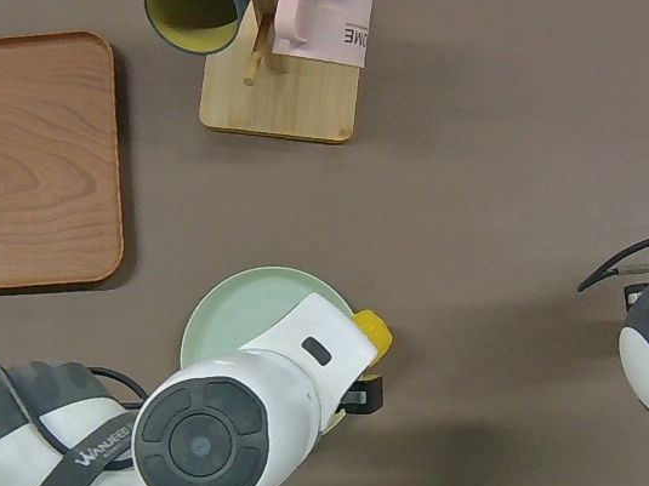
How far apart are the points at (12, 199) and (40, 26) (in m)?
0.191
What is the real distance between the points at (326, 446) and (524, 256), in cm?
28.4
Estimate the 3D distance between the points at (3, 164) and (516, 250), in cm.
53.9
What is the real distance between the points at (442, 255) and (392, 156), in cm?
11.8
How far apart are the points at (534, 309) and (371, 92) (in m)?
0.286
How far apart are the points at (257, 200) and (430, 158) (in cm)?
18.7
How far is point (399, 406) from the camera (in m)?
0.848
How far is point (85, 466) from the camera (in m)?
0.463
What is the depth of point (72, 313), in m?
0.849
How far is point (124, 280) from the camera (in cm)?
85.1
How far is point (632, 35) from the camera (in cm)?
88.1
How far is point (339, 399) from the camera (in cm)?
55.8
